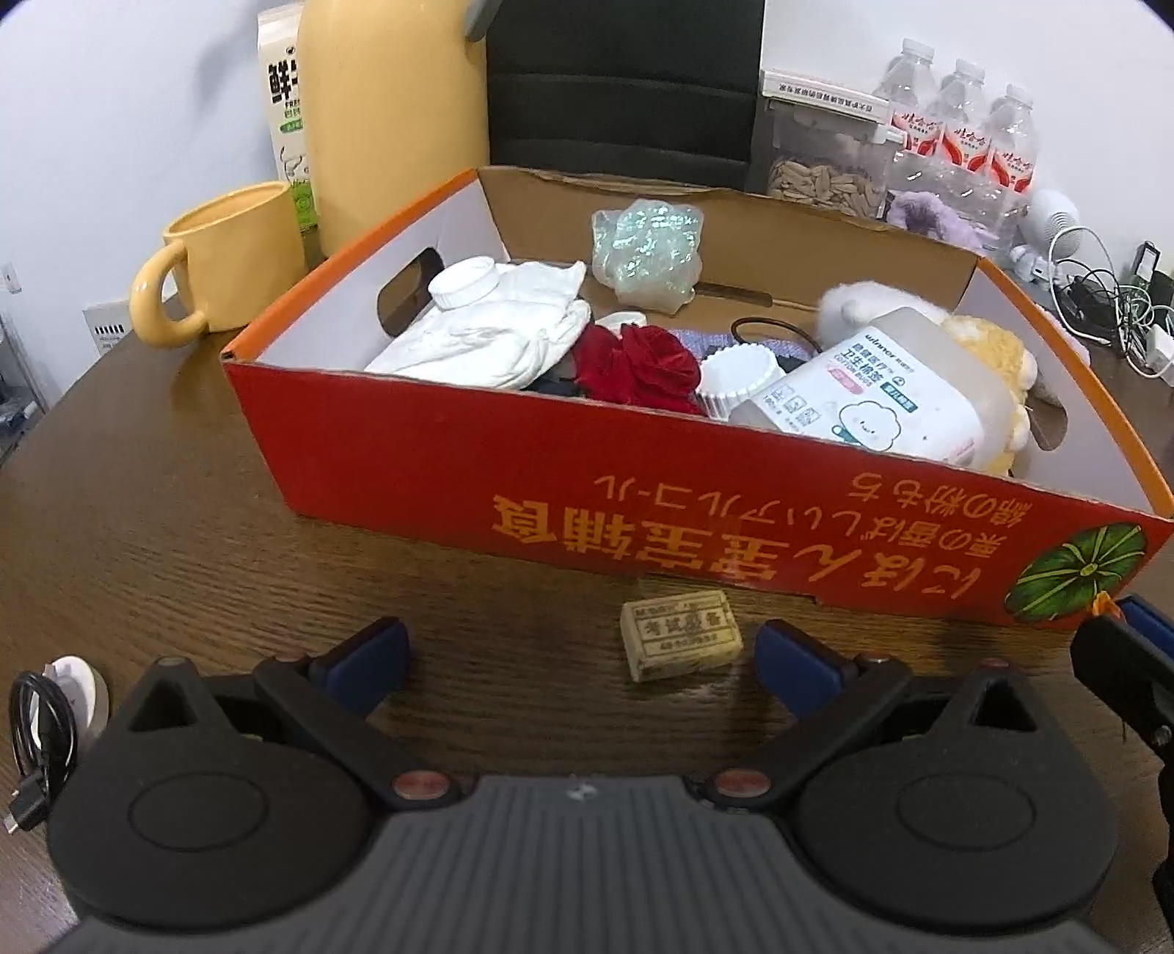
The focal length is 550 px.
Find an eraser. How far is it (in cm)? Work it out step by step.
Position in the image: (670, 634)
Endpoints: (624, 644), (736, 622)
Span in the image = √((736 - 624)² + (644 - 622)²) = 114 px
Physical span ≈ 3.3 cm
Depth = focal length × physical span / span in the image = 550 × 3.3 / 114 = 15.9 cm
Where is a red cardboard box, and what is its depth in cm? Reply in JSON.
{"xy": [564, 481], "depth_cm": 14.5}
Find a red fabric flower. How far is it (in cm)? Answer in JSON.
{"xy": [646, 369], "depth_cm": 19.3}
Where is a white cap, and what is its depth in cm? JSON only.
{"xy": [470, 279], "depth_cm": 21.6}
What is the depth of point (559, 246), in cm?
32.6
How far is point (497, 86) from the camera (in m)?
0.385
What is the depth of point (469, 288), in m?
0.214
